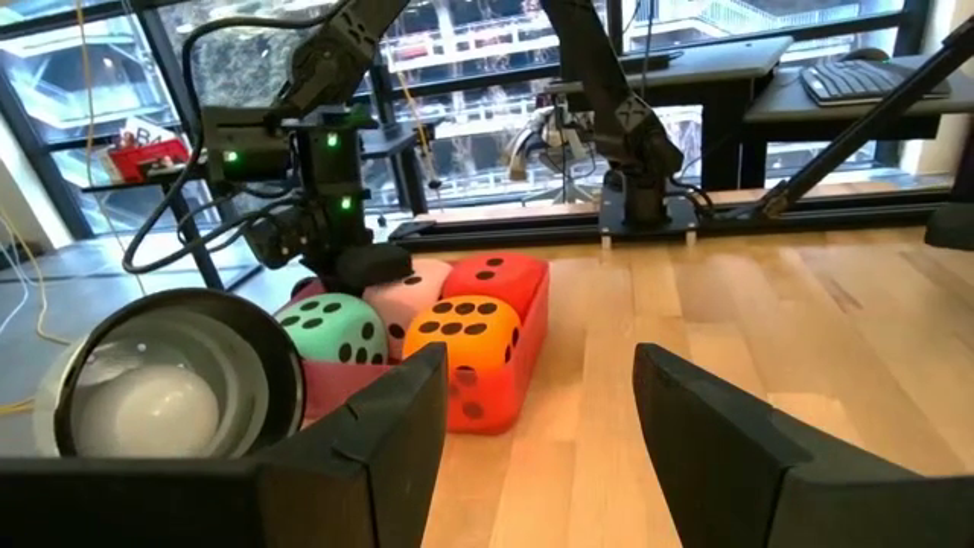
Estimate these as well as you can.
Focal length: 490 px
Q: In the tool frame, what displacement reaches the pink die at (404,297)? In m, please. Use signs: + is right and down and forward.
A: -0.09, 0.12, 0.33
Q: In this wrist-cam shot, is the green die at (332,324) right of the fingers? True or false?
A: false
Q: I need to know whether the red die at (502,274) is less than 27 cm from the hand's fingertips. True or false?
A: false
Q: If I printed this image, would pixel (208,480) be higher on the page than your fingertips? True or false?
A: false
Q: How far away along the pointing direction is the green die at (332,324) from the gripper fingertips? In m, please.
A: 0.28
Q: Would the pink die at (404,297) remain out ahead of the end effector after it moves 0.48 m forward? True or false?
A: false
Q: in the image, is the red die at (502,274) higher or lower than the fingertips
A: higher
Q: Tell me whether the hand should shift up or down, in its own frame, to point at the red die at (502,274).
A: down
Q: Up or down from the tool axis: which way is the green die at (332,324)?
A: down
